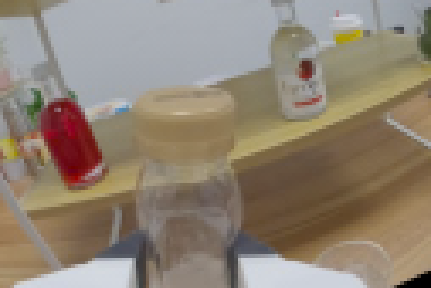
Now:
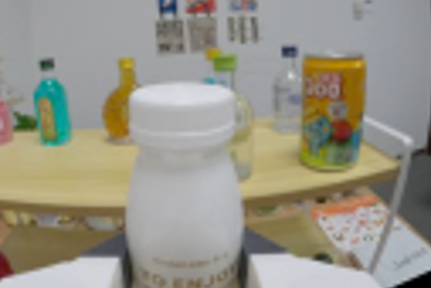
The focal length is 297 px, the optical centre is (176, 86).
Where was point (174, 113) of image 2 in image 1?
moved
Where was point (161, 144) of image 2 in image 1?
moved
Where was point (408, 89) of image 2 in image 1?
out of view
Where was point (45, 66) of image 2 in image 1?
out of view
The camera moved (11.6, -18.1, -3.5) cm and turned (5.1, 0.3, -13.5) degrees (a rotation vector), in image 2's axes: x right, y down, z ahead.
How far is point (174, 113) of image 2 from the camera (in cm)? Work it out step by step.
In image 1: it moved, so can't triangulate
Estimated depth ≈ 8.3 cm
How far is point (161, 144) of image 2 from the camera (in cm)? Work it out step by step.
In image 1: it moved, so can't triangulate
Estimated depth ≈ 8.5 cm
